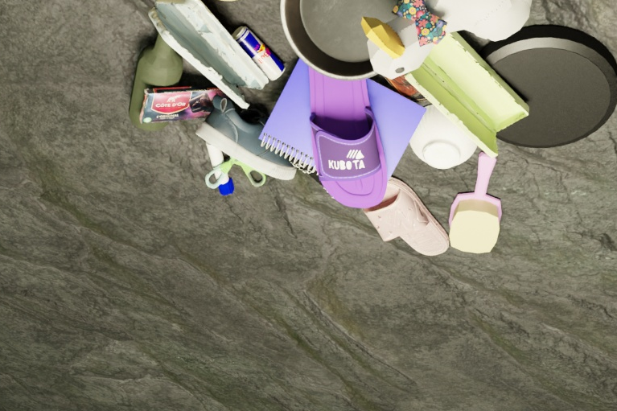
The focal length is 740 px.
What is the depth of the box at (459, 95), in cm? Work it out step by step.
Edge pixels: (412, 71), (498, 153)
Physical size across the view ≈ 17.0 cm
Size in the image = √((498 - 412)² + (153 - 71)²) = 119 px
Distance = focal length × physical size / size in the image = 740 × 17.0 / 119 = 105.7 cm
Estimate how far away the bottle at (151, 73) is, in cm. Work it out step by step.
Edge pixels: (167, 44), (140, 128)
Physical size across the view ≈ 14.2 cm
Size in the image = √((167 - 140)² + (128 - 44)²) = 88 px
Distance = focal length × physical size / size in the image = 740 × 14.2 / 88 = 119.4 cm
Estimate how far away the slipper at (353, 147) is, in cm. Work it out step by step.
Edge pixels: (329, 77), (356, 208)
Physical size across the view ≈ 19.7 cm
Size in the image = √((356 - 329)² + (208 - 77)²) = 134 px
Distance = focal length × physical size / size in the image = 740 × 19.7 / 134 = 108.8 cm
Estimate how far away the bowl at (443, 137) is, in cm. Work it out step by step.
Edge pixels: (419, 122), (467, 159)
Physical size across the view ≈ 9.9 cm
Size in the image = √((467 - 419)² + (159 - 122)²) = 61 px
Distance = focal length × physical size / size in the image = 740 × 9.9 / 61 = 120.1 cm
